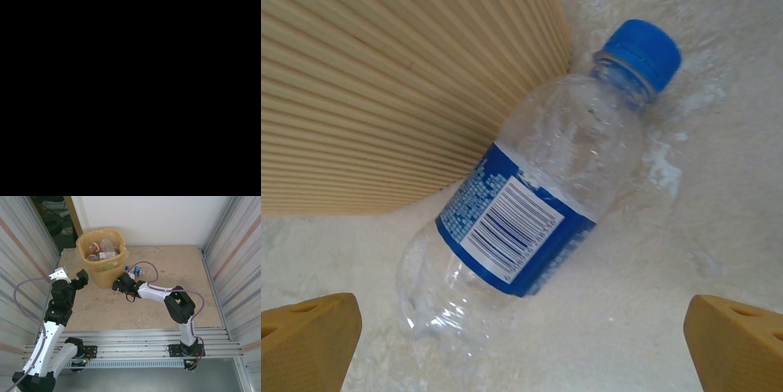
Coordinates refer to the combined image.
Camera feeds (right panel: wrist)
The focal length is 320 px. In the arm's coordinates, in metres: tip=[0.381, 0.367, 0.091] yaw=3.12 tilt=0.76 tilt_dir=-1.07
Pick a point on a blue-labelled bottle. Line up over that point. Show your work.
Blue-labelled bottle: pixel (530, 221)
Spot straight below the gripper: (585, 286)
Gap right in the picture ≈ -0.006 m
Gap up in the picture ≈ 0.027 m
Picture right, in the arm's axes = (cos(yaw), sin(yaw)) = (cos(3.12), sin(3.12)) = (-1.000, 0.022)
Picture up, in the arm's axes = (-sin(yaw), cos(yaw)) = (-0.022, -1.000)
Move = gap right · picture right + gap up · picture up = -0.006 · (-1.000, 0.022) + 0.027 · (-0.022, -1.000) = (0.005, -0.027) m
Target = tip + move = (0.381, 0.367) + (0.005, -0.027) = (0.386, 0.340) m
Distance to move = √(0.005² + (-0.027)²) = 0.027 m
Lined up before moving (within 0.02 m)? 0.027 ≥ 0.02, so no
